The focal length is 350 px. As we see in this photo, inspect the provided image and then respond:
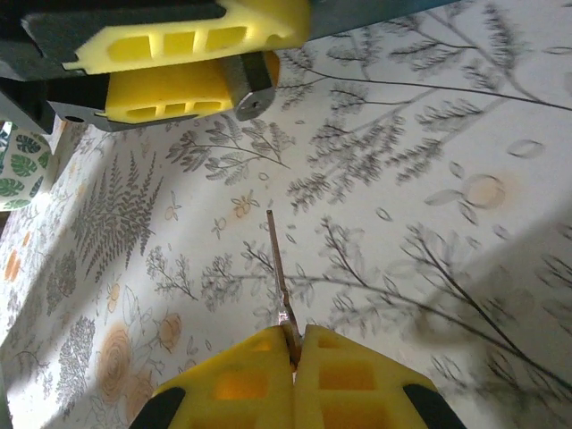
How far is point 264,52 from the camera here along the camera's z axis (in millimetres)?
103

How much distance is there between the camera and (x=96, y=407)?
0.194m

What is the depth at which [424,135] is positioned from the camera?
105mm

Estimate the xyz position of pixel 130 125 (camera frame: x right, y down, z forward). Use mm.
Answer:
(-58, -33, 128)

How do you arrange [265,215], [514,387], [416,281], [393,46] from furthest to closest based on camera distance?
[265,215] > [393,46] > [416,281] > [514,387]

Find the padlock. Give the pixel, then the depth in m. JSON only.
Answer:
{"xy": [253, 91], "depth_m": 0.103}

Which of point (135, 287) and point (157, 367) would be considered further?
point (135, 287)

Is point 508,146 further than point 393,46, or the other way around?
point 393,46

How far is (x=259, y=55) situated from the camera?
0.102 m

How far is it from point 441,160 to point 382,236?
27mm

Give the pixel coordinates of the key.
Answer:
(275,260)

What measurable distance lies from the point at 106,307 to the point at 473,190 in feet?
0.717

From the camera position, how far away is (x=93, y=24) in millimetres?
70

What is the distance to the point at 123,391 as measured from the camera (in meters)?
0.179

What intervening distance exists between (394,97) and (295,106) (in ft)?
0.154

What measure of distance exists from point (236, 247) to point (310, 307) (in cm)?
4.8

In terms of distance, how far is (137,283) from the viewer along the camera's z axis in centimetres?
20.1

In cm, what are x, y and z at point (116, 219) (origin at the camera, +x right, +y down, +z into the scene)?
(-12.3, 0.4, 24.7)

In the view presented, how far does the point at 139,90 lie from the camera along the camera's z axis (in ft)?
0.372
